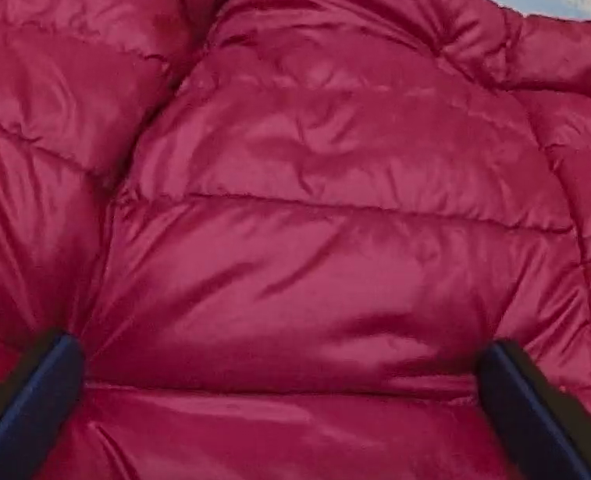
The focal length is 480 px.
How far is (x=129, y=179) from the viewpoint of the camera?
0.114 metres

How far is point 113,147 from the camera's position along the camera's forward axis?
0.112m

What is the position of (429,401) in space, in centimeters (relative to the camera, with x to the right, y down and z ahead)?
(3.1, 3.8, 10.6)

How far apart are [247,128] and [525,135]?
0.298 ft

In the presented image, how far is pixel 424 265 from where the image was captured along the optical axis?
0.107 meters

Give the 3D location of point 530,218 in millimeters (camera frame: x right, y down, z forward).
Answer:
(63, -5, 120)

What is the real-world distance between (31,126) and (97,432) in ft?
0.244

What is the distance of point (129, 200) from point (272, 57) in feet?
0.206

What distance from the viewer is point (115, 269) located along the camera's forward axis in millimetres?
104

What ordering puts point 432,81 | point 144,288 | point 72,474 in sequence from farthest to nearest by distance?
1. point 432,81
2. point 144,288
3. point 72,474

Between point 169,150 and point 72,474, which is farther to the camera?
point 169,150

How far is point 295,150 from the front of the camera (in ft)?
0.381

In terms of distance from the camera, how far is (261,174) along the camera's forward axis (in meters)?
0.113

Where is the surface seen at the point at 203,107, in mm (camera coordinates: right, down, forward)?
(-24, -34, 121)

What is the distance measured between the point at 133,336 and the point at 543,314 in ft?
0.326

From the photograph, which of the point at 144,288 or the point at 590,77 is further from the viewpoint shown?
the point at 590,77

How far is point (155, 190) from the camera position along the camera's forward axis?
0.366 ft

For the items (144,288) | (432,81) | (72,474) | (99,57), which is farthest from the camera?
(432,81)

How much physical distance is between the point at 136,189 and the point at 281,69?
2.22 inches

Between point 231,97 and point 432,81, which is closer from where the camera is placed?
point 231,97

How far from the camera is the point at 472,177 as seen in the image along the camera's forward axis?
0.120 meters

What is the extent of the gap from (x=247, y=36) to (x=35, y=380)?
12.2 cm

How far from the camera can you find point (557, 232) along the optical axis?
12.1 centimetres
